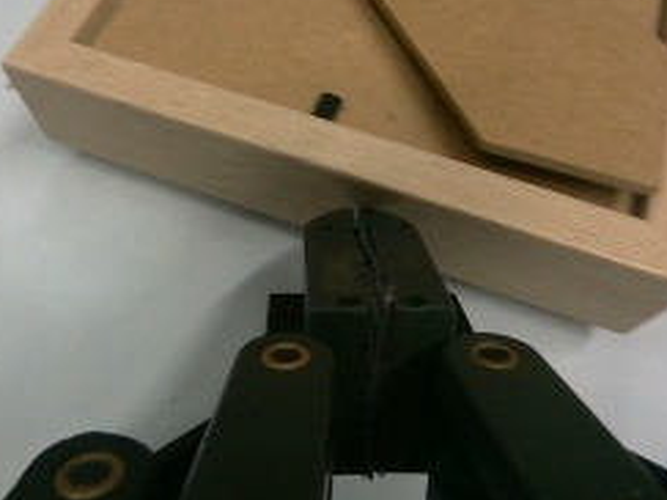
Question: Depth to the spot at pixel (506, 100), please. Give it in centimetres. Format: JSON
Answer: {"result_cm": 14.1}

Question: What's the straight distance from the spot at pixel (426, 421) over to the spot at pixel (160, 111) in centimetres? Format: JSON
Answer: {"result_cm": 8.7}

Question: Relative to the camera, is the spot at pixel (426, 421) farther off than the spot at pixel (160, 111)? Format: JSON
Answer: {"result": false}

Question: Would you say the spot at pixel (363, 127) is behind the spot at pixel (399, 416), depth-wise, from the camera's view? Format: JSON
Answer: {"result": true}

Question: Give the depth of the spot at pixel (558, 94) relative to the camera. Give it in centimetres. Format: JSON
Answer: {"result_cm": 14.3}

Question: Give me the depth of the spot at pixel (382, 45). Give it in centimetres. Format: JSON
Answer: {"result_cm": 15.6}

